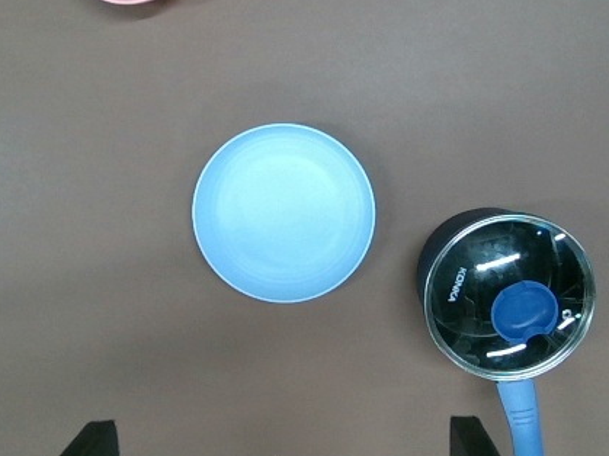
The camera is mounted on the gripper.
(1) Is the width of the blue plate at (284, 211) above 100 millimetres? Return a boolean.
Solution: true
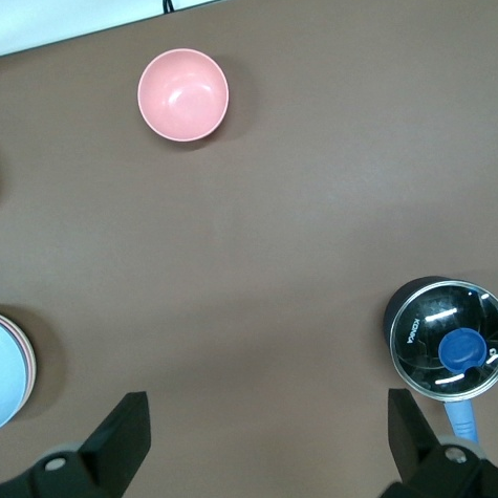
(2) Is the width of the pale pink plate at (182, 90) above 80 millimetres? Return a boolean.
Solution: true
